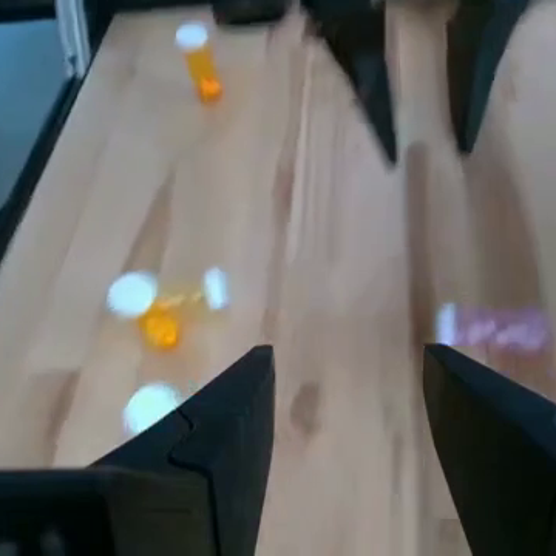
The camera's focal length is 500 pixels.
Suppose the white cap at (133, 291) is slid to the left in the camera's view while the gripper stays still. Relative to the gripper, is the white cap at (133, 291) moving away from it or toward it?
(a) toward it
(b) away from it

(b) away from it

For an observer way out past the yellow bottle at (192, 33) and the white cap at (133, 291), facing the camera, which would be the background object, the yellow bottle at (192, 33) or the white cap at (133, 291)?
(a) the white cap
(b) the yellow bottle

(a) the white cap

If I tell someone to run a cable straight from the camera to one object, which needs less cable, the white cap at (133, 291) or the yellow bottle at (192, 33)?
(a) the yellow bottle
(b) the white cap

(b) the white cap

